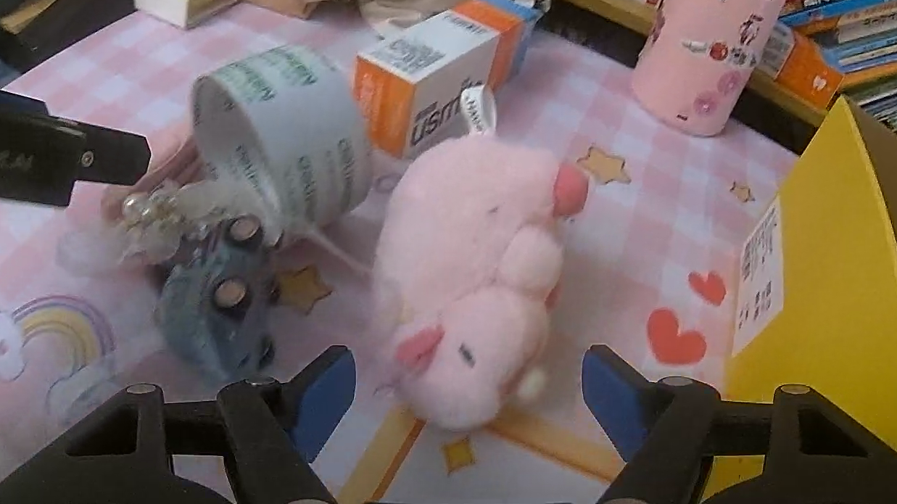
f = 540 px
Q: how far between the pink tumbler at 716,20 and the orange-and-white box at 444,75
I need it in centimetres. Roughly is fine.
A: 20 centimetres
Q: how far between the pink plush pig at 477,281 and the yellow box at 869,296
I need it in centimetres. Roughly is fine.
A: 14 centimetres
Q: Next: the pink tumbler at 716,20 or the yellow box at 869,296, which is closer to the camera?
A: the yellow box
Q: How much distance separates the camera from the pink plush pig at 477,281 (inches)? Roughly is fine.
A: 7 inches
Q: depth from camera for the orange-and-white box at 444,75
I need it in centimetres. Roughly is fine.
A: 29 centimetres
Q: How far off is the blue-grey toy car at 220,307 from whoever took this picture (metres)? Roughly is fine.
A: 0.17 metres
